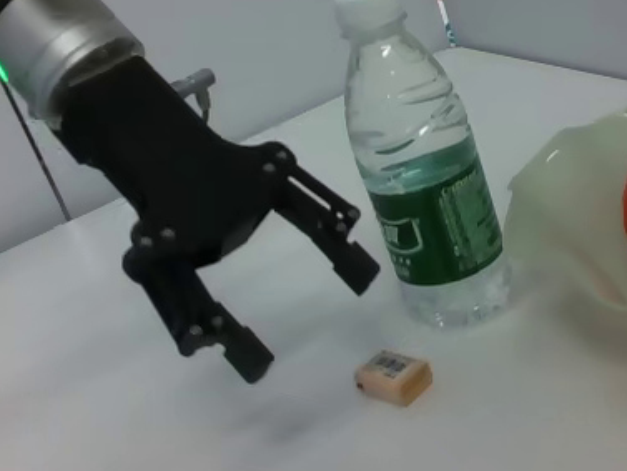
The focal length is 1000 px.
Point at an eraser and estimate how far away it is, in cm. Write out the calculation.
Pixel: (393, 376)
Edge pixels: (357, 369), (428, 387)
Size in the image = √((428 − 357)² + (387 − 369)²) = 73 px
Physical size ≈ 3.5 cm
Depth = focal length × physical size / size in the image = 1000 × 3.5 / 73 = 47.9 cm
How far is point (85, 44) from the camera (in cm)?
41.3
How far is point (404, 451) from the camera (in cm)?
44.0
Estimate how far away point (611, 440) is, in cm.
40.6
